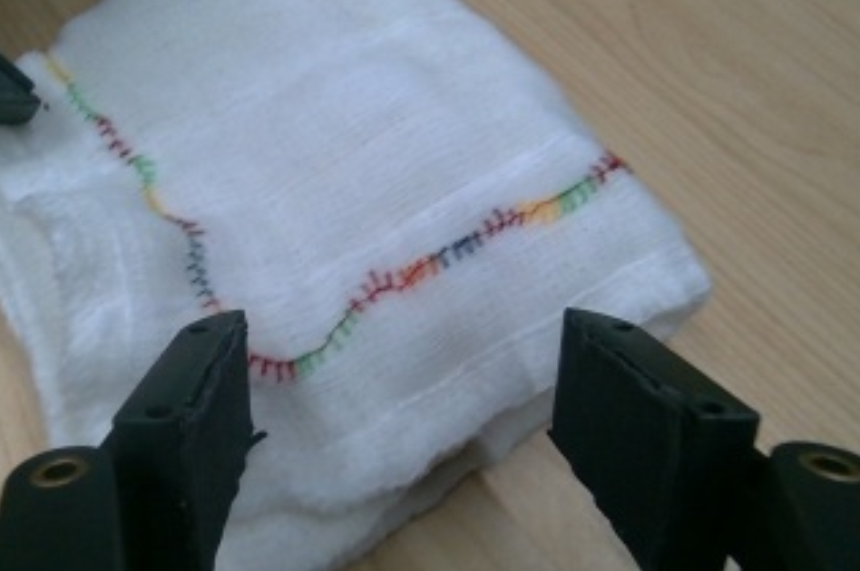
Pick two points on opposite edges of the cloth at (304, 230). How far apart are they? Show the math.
Physical span ~ 12.9 cm
Opposite edges: (41, 393), (551, 79)
Span in pixels = sqrt((551 - 41)**2 + (393 - 79)**2) = 599 px
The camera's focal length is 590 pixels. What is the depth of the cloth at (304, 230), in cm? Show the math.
Distance = focal length * physical span / span in pixels = 590 * 12.9 / 599 = 12.7 cm
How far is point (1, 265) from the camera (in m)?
0.128
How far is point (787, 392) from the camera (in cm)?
13.6
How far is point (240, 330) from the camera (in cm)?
8.7
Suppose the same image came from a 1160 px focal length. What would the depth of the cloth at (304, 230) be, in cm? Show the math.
Distance = focal length * physical span / span in pixels = 1160 * 12.9 / 599 = 25.0 cm
